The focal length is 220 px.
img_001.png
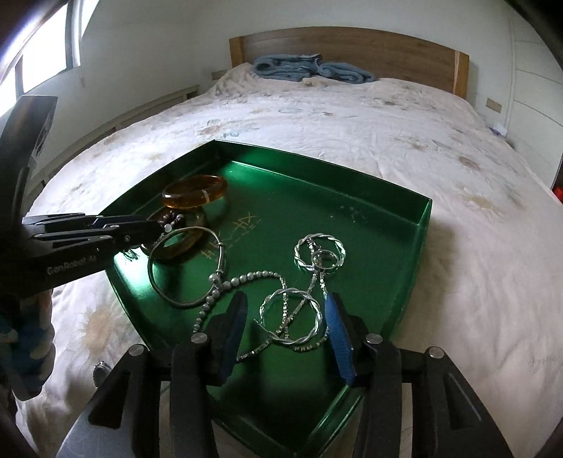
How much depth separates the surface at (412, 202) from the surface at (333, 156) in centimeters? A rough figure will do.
Around 11 centimetres.
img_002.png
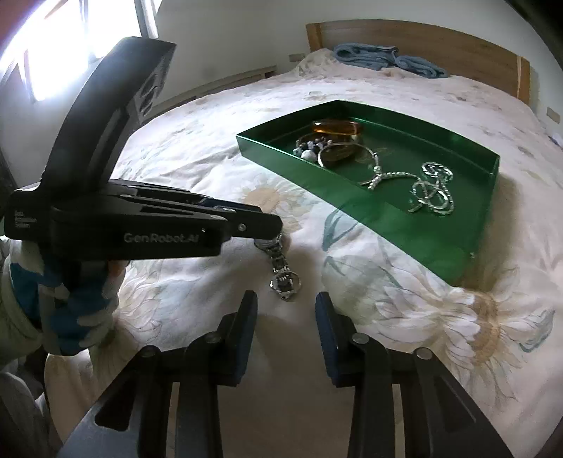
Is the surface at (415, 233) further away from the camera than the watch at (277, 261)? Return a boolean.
False
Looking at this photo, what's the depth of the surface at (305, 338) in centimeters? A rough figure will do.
Around 11 centimetres.
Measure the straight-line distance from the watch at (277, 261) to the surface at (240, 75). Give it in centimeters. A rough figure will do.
Around 195 centimetres.
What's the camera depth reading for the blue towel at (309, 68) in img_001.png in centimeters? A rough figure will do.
Around 98 centimetres.
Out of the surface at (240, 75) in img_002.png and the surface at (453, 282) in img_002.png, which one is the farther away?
The surface at (240, 75) in img_002.png.
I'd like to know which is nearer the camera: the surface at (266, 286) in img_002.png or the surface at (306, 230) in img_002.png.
The surface at (266, 286) in img_002.png.
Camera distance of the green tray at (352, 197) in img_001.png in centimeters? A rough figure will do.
Around 21 centimetres.
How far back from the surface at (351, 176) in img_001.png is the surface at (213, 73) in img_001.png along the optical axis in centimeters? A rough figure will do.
Around 126 centimetres.
